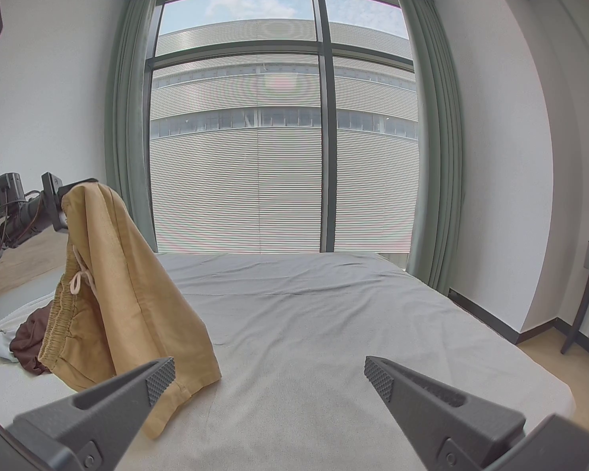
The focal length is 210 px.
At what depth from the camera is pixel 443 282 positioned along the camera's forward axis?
1455mm

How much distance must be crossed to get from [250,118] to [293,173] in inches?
21.18

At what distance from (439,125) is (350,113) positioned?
70.3cm

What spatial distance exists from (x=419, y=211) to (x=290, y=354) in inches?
56.82

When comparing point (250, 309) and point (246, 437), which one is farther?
point (250, 309)

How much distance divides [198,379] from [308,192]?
143.5 centimetres

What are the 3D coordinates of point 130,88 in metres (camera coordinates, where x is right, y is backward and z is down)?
(-1.181, -1.084, -1.161)

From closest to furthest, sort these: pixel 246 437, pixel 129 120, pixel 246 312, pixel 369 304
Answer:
pixel 246 437 < pixel 246 312 < pixel 369 304 < pixel 129 120

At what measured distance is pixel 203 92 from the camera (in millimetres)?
1361

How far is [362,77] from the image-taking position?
1.373 meters

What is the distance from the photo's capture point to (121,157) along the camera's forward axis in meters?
1.184

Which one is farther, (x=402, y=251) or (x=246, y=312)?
(x=402, y=251)

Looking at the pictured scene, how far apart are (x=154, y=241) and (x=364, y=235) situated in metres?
1.633

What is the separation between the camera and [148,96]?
4.241 feet

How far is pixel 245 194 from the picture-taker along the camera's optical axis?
1526 mm

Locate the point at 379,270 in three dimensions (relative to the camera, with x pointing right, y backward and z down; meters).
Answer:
(0.481, -1.125, 0.189)

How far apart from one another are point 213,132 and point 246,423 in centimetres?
169.7

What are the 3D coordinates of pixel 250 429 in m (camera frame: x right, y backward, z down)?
(-0.067, -0.262, 0.336)

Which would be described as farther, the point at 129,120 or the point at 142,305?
the point at 129,120

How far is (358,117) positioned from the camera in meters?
1.413

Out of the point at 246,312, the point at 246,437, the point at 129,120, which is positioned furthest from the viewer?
the point at 129,120

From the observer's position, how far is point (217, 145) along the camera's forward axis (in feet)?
4.729

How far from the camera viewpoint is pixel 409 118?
142.1 centimetres
